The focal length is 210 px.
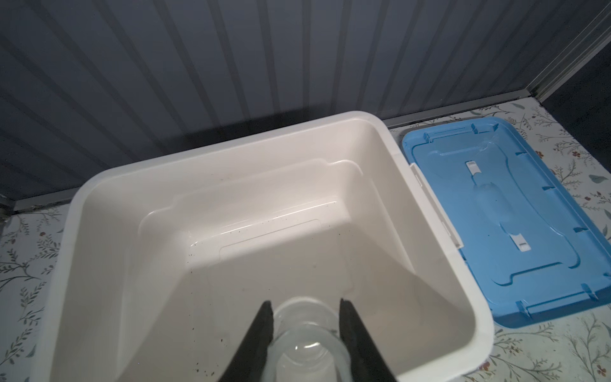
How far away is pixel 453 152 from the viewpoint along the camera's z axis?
1.404ft

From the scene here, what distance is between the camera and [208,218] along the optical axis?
31.6 centimetres

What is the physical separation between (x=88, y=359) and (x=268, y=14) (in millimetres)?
374

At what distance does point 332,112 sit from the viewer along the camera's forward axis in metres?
0.445

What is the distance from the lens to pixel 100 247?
207mm

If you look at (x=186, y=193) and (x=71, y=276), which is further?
(x=186, y=193)

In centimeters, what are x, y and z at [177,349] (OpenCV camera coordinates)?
(-16.3, 18.8, 27.1)

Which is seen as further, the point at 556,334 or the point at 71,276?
the point at 556,334

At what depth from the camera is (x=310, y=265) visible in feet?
1.107

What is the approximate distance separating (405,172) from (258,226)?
0.246 m

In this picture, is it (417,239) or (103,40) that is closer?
(417,239)

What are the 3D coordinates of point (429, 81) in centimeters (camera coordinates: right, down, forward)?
(25.6, -21.2, 44.4)

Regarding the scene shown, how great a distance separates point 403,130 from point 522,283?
309mm

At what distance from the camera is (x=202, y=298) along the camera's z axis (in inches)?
12.63

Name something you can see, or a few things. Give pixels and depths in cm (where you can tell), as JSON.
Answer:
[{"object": "small glass flask", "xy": [306, 330]}, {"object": "white bin", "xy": [274, 255], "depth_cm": 34.6}]

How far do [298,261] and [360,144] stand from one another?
19.1cm

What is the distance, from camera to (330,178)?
1.078 feet

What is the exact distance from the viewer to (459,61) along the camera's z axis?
419 mm
